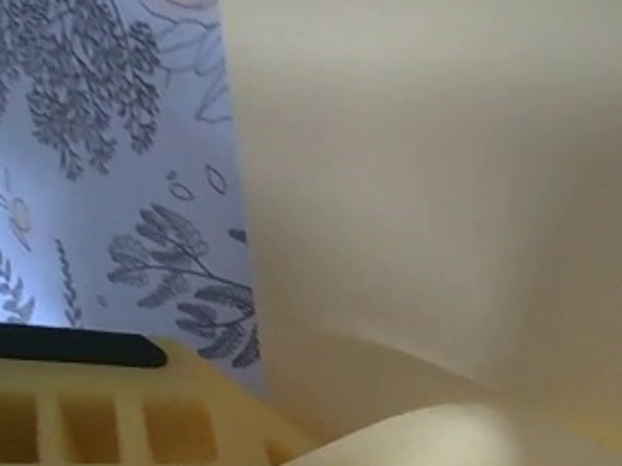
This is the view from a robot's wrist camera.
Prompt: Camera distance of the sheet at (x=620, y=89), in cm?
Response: 8.9 cm

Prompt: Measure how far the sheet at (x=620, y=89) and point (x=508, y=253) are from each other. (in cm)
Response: 2.5 cm

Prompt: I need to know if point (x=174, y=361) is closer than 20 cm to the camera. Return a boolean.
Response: True

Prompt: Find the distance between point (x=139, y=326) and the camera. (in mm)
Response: 167 mm

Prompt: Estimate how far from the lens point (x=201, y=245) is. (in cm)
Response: 14.7 cm

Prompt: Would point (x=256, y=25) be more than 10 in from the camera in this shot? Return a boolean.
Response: False

